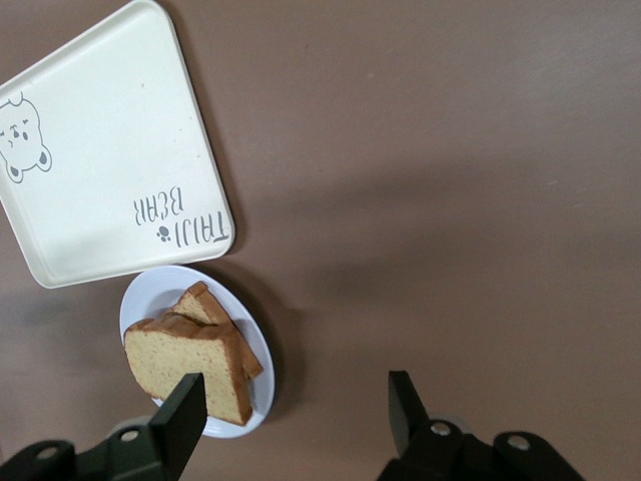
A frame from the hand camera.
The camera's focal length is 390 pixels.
(1) How far forward along the approach axis does the plate at (154, 291) sit relative to the gripper's fingertips?
Solution: 28.5 centimeters more.
(2) Looking down from my wrist, is the plate at (154, 291) off to my left? Answer yes or no.
Solution: Yes
